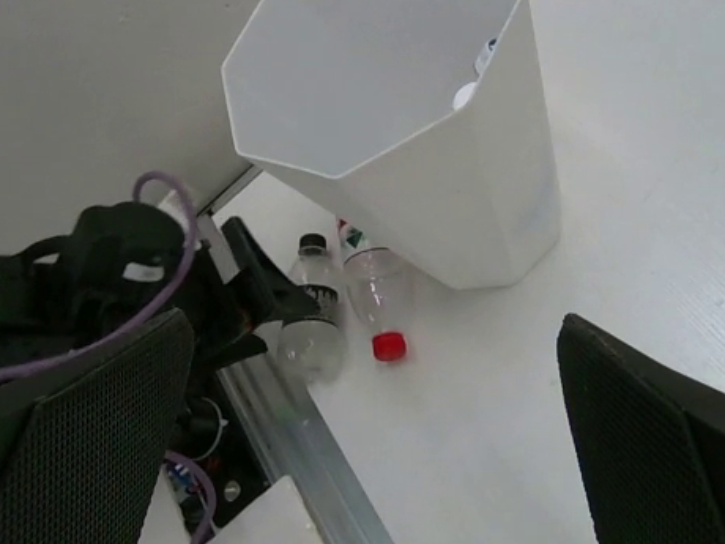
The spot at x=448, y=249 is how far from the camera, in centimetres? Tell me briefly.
The depth of the spot at x=448, y=249 is 48.6 cm.
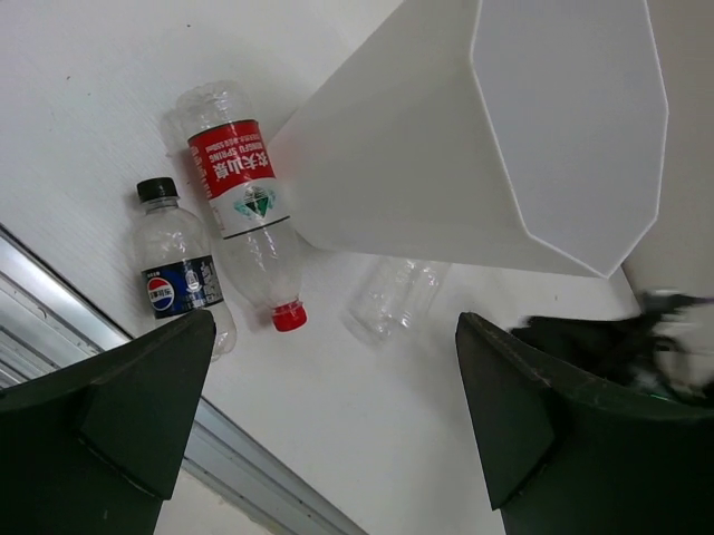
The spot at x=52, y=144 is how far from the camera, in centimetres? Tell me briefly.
The depth of the spot at x=52, y=144 is 34.1 cm.
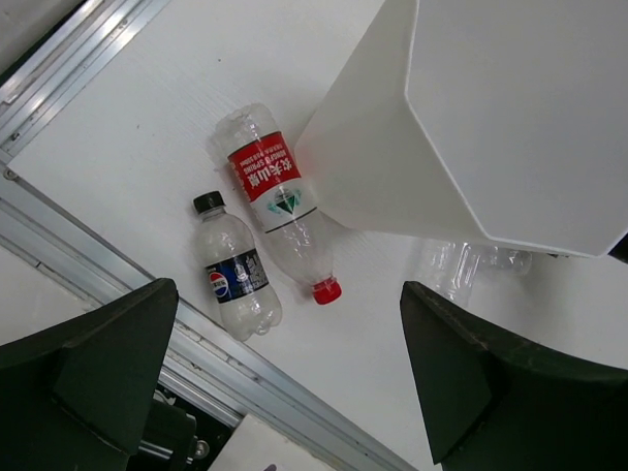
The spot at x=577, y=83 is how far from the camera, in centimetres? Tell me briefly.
The depth of the spot at x=577, y=83 is 31.3 cm.
